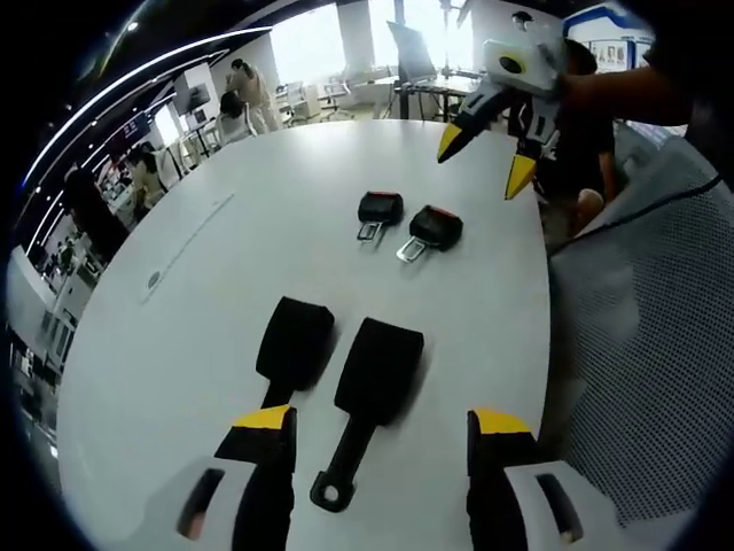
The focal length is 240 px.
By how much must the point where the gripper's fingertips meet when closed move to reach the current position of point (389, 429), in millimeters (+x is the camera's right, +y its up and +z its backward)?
(4, -43, -45)

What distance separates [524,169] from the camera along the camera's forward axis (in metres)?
0.175

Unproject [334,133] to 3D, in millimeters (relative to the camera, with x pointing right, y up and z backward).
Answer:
(-113, 406, -517)

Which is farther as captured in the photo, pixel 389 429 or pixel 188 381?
pixel 188 381

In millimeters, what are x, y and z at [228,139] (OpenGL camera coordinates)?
(-1593, 1633, -1834)

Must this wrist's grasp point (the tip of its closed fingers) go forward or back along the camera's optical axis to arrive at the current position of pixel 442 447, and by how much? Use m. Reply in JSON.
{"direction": "forward", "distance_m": 0.033}

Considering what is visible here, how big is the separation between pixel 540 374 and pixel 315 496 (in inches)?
8.06

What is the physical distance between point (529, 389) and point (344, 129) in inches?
26.35

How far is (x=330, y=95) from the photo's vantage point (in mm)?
2924

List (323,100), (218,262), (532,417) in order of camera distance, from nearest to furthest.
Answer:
(532,417) < (218,262) < (323,100)

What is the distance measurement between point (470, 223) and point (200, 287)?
363 millimetres

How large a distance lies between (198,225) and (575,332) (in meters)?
0.591

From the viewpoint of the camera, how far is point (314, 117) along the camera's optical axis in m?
3.021

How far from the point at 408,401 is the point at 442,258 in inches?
5.79

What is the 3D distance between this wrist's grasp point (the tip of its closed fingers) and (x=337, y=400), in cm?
5.7

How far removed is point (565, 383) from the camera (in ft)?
0.538

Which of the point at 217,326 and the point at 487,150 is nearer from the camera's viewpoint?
the point at 217,326

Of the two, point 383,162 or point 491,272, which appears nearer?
point 491,272

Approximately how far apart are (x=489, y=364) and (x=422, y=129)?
0.549 meters

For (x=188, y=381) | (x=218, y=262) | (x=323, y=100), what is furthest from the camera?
(x=323, y=100)

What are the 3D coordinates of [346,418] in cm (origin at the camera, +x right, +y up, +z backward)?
(-2.4, -9.6, -16.8)

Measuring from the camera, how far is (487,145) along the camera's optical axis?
420 mm

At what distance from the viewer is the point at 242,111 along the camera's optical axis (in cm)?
173.8

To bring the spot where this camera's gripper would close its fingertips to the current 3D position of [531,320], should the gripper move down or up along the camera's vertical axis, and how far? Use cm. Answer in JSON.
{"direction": "up", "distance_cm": 3.2}

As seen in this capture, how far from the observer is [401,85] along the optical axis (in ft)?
1.932

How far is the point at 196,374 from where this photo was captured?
194mm

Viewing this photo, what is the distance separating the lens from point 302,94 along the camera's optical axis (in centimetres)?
278.0
